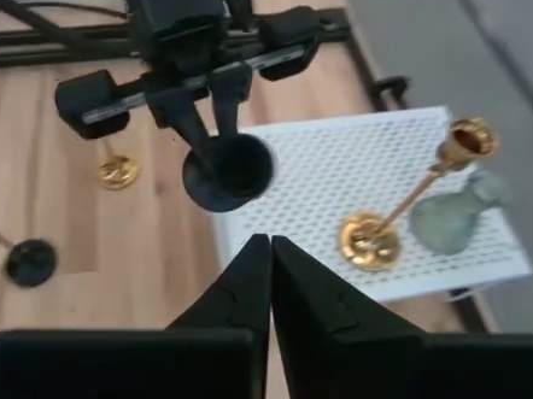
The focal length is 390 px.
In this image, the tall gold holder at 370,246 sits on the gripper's right.
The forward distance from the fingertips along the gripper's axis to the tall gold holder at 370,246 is 26.1 centimetres.
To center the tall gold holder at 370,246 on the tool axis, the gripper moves 13.2 centimetres to the right and 14.9 centimetres down.
